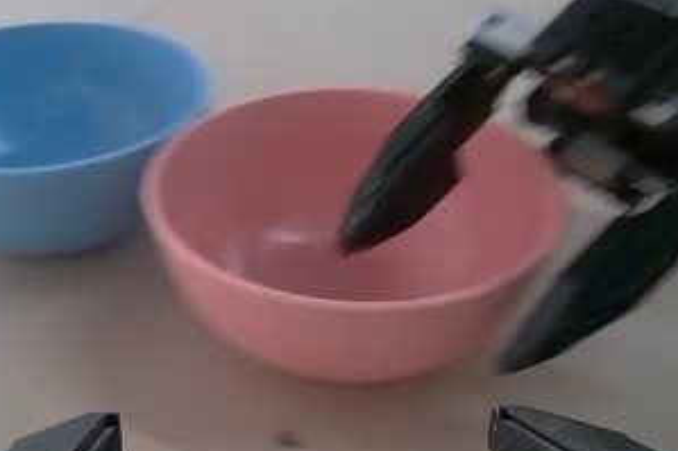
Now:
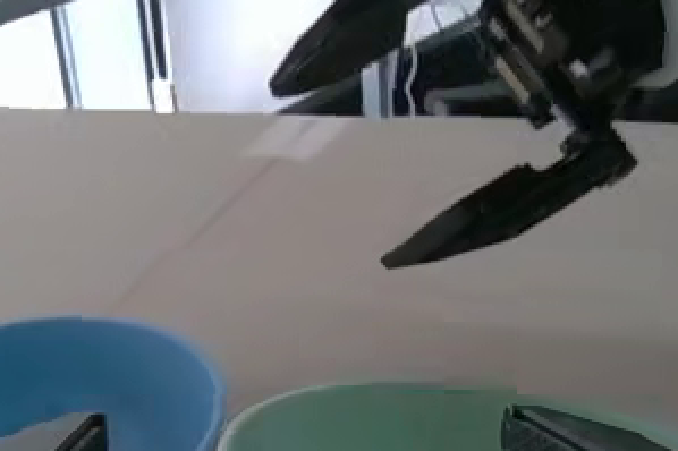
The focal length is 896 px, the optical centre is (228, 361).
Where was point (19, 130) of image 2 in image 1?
out of view
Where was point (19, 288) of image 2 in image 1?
[23, 15]
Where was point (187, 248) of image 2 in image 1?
out of view
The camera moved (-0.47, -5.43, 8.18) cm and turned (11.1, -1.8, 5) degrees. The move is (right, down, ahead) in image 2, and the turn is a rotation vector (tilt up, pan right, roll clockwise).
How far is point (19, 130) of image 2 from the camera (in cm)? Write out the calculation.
In image 1: out of view, so can't triangulate
Depth ≈ 83.1 cm
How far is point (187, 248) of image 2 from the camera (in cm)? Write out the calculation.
In image 1: out of view, so can't triangulate
Depth ≈ 54.7 cm
